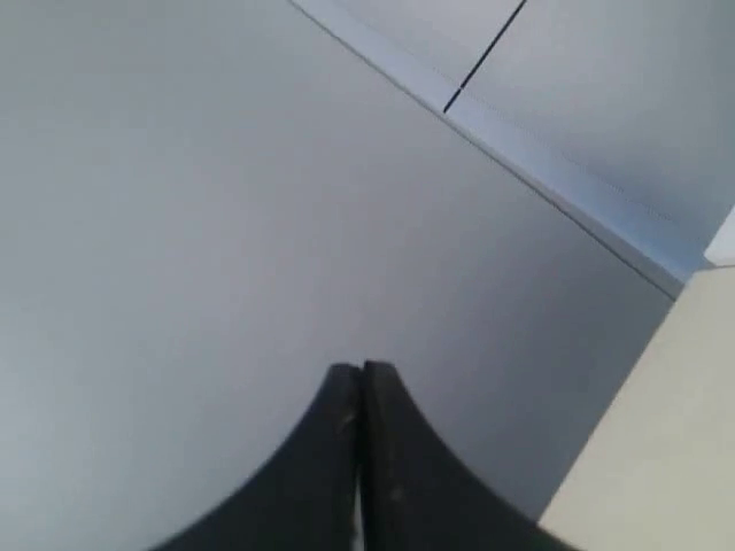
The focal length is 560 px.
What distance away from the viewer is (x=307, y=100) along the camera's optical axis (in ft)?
3.349

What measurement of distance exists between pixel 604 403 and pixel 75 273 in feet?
2.937

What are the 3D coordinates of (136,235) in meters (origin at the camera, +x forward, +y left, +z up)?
(0.950, 0.383, 0.026)

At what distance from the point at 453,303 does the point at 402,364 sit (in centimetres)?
13.4

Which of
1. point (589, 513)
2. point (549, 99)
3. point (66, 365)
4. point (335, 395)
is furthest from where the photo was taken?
point (549, 99)

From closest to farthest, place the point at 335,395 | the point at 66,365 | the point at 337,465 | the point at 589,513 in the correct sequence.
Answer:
1. the point at 337,465
2. the point at 335,395
3. the point at 589,513
4. the point at 66,365

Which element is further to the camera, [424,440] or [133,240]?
[133,240]

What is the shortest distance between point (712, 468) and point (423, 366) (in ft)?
1.679

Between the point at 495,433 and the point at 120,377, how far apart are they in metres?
0.609

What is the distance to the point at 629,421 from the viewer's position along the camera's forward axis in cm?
61.5

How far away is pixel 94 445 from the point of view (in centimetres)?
88.1

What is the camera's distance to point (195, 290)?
94.0 centimetres

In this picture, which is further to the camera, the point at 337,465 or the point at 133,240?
the point at 133,240

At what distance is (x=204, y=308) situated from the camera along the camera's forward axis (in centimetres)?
93.5

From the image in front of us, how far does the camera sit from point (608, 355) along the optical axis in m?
0.962

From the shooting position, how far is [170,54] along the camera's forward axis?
102.3 centimetres

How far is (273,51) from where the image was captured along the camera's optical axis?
103.7 cm

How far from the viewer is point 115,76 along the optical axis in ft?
3.300

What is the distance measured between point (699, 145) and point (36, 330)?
1.103 m

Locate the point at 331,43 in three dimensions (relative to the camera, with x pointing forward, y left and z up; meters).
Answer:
(1.042, 0.063, 0.383)

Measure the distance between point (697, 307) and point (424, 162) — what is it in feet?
1.667

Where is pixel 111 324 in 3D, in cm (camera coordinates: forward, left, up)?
(91.9, 40.9, -11.7)

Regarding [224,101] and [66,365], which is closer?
[66,365]
